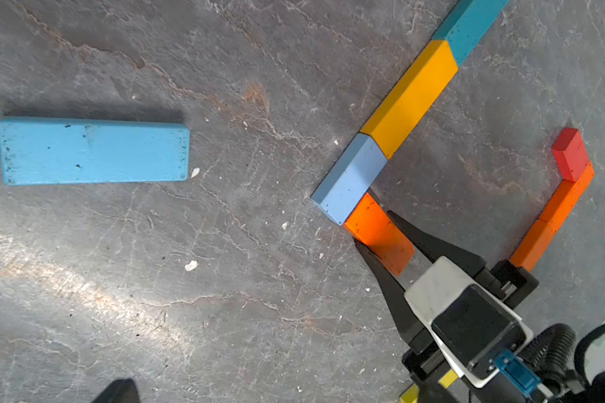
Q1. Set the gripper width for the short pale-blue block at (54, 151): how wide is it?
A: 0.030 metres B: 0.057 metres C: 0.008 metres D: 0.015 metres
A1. A

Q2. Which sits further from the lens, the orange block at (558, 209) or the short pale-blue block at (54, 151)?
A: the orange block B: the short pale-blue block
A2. A

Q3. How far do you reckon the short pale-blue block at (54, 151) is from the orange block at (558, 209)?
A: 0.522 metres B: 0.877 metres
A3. A

